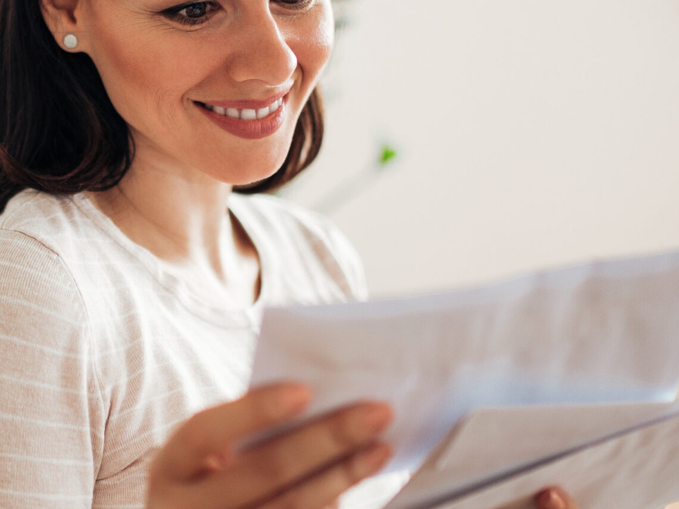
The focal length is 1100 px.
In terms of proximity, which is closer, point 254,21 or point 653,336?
point 653,336

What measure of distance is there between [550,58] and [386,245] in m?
0.70

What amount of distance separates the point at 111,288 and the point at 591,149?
8.25 ft

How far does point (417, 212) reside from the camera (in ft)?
10.8

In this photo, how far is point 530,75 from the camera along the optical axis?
3.18 m

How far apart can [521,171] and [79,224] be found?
8.02 feet

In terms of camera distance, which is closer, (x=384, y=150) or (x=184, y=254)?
(x=184, y=254)

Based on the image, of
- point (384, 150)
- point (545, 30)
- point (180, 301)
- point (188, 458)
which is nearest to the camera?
point (188, 458)

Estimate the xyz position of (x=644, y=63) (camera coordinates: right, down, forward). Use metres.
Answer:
(0.82, -0.52, 3.14)

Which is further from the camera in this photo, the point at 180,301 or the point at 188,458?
the point at 180,301

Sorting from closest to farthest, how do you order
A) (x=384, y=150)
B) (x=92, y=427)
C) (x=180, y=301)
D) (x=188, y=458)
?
(x=188, y=458), (x=92, y=427), (x=180, y=301), (x=384, y=150)

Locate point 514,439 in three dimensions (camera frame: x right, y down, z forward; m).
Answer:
(0.09, 0.10, 0.62)

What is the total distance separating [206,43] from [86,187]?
6.7 inches

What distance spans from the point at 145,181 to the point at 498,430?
0.51 meters

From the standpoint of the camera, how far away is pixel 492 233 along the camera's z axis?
3265 millimetres

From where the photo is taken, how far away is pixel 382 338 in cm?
54

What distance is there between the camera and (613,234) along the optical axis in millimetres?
3220

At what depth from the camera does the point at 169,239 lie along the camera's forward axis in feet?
3.36

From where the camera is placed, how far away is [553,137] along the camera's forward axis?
3197 mm

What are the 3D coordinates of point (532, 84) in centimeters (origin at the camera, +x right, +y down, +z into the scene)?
(53, -48, 318)

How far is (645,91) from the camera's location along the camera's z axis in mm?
3148

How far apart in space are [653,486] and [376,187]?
8.45 ft

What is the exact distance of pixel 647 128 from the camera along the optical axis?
10.4ft
